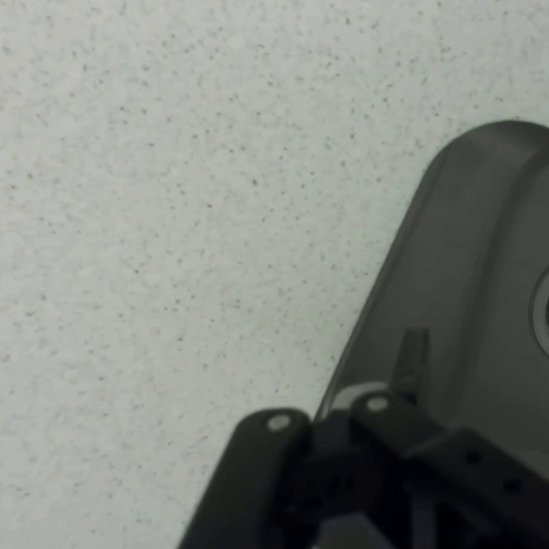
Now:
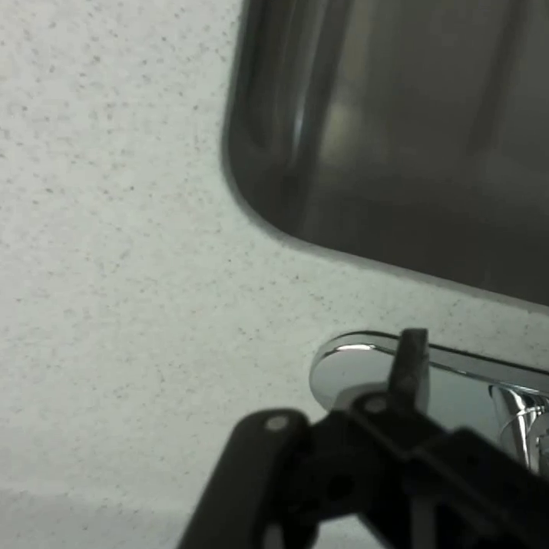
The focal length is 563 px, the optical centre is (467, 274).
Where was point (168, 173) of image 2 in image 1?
hidden
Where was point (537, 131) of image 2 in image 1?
[517, 415]
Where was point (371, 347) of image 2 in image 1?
out of view
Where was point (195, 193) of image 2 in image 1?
hidden
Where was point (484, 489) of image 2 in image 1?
on the gripper
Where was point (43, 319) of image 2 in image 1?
out of view
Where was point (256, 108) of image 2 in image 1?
hidden
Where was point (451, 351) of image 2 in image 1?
out of view
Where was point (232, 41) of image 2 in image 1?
hidden
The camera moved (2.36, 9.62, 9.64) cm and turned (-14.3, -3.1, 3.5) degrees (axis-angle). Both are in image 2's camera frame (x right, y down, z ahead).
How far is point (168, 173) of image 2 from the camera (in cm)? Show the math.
In image 1: hidden, so can't triangulate
Depth ≈ 23.4 cm
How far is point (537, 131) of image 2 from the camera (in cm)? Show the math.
In image 1: (517, 415)
Lens distortion: small
Corrected for the turn = (517, 415) rotated by (14.3, 3.1, -3.5) degrees = (550, 268)
Parallax in y = 268 - 131 = 137 px
Pixels from centre = 268 - 274 = -6 px
Depth = (focal length · move down - pixels from centre · move ahead) / parallax = (563 · 9.62 - (-6) · 9.64) / 137 = (5416.06 - (-57.84)) / 137 = 5473.9 / 137 = 40.0 cm
